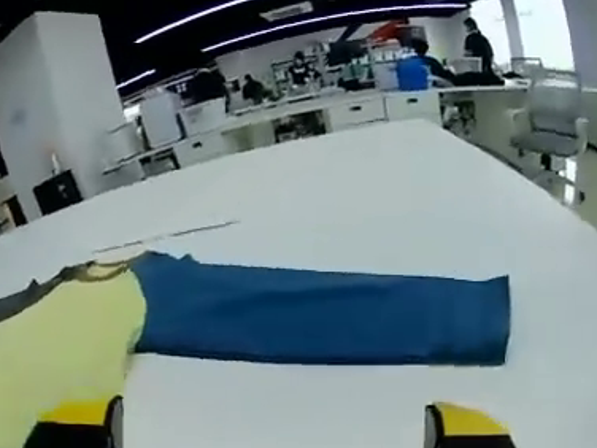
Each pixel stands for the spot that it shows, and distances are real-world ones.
Q1. Please compute the straight-line distance between the point at (226, 205) and the point at (34, 15). Round it. Don't use digits.
A1. three hundred six centimetres

Q2. Please compute the straight-line distance between the point at (207, 270) and the point at (226, 245). Round it. Don't use digits.
A2. seven centimetres

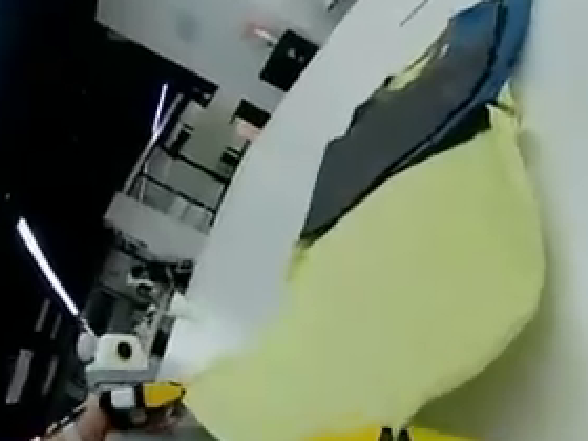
Q3. Please compute the straight-line distance between the point at (484, 164) and the point at (177, 30). Round it. Don't use digits.
A3. three hundred forty-three centimetres

Q4. Please compute the straight-line distance between the point at (171, 200) and the point at (185, 110). Round it. Don't use digits.
A4. one hundred thirty centimetres

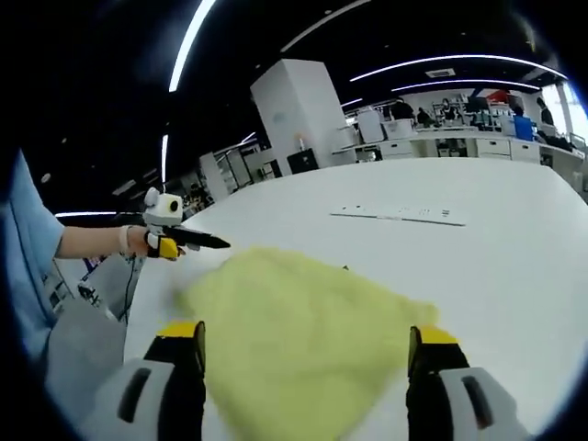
Q5. Please compute the straight-line distance between the point at (353, 185) and the point at (407, 87). Round it. Don't use digits.
A5. six hundred seventeen centimetres

Q6. Please compute the straight-line distance between the point at (401, 146) and the point at (209, 358). Round it. Don't use digits.
A6. two hundred twenty-nine centimetres

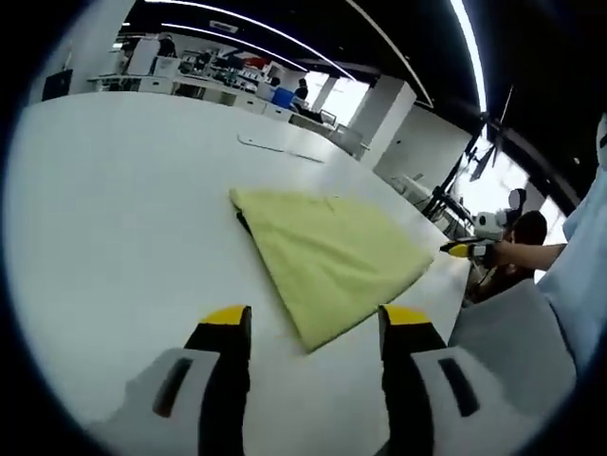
Q7. Please compute the straight-line distance between the point at (409, 294) and the point at (390, 176). Round it. Don't use digits.
A7. five hundred twenty-seven centimetres

Q8. Please compute the straight-line distance between the point at (285, 92) and the point at (207, 299). Round it. Don't use digits.
A8. two hundred seventy-six centimetres

